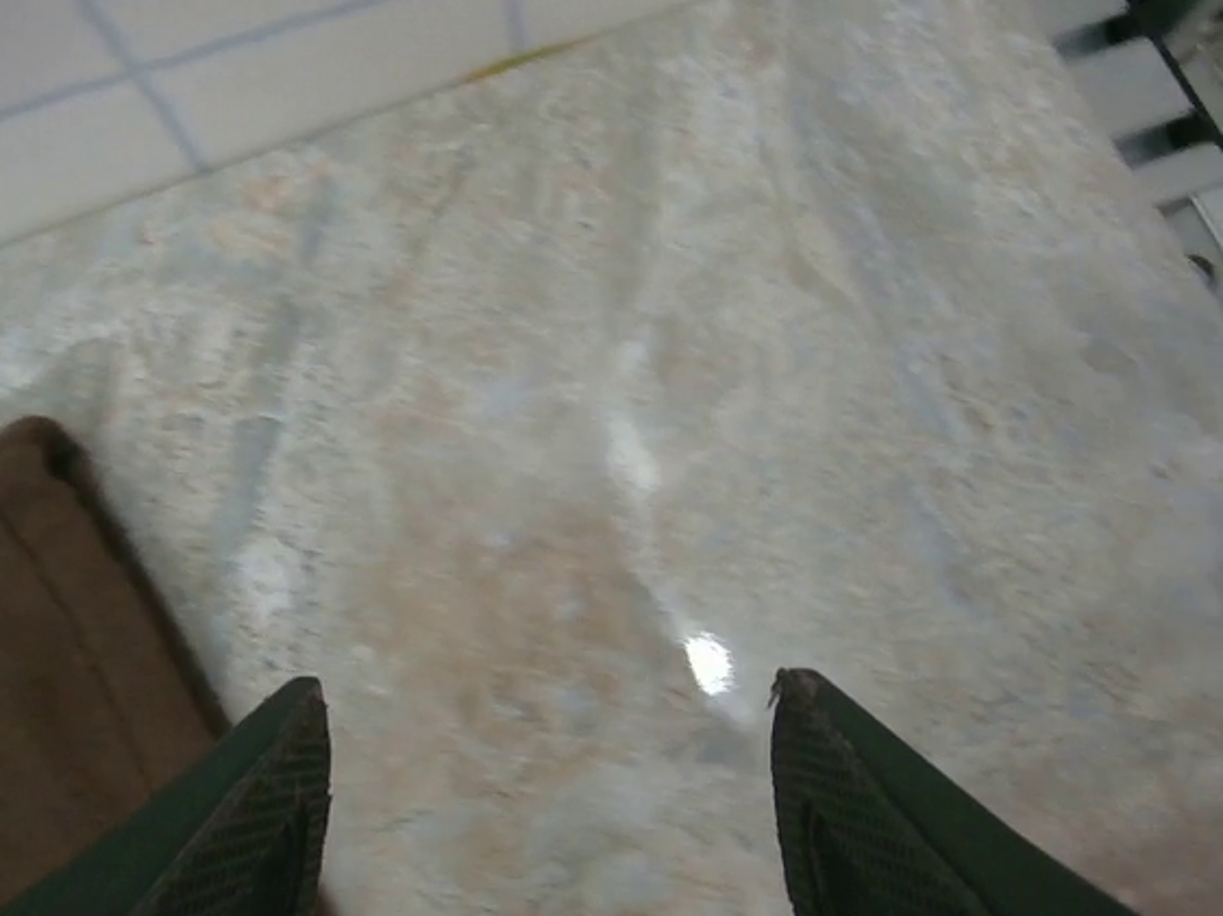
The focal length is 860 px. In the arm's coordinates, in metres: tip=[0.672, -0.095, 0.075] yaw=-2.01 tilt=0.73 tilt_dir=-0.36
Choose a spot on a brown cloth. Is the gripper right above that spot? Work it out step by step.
Brown cloth: at (20, 695)
Spot straight below the gripper: (573, 694)
Gap right in the image: about -0.103 m
Gap up in the image: about -0.001 m
Image right, in the arm's axes = (cos(yaw), sin(yaw)) = (cos(-2.01), sin(-2.01)) = (-0.425, -0.905)
Image up, in the arm's axes = (-sin(yaw), cos(yaw)) = (0.905, -0.425)
Move = gap right * image right + gap up * image up = -0.103 * (-0.425, -0.905) + (-0.001) * (0.905, -0.425) = (0.043, 0.094) m
Target = tip + move = (0.672, -0.095) + (0.043, 0.094) = (0.715, -0.001) m
Distance to move = sqrt(0.043^2 + 0.094^2) = 0.103 m
Lined up (within 0.02 m)? 0.103 >= 0.02, so no
